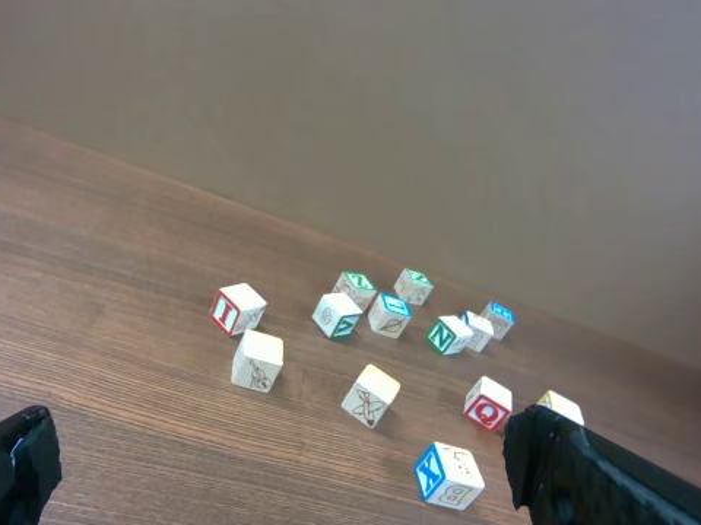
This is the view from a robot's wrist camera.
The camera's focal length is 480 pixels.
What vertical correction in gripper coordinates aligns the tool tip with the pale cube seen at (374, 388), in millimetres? down: 171 millimetres
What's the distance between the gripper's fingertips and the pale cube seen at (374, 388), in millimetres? about 279 millimetres
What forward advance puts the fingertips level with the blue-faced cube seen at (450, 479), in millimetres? about 146 millimetres
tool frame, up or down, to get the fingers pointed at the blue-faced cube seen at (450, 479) down
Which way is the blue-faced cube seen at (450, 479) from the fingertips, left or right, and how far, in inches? right: 4.2 inches
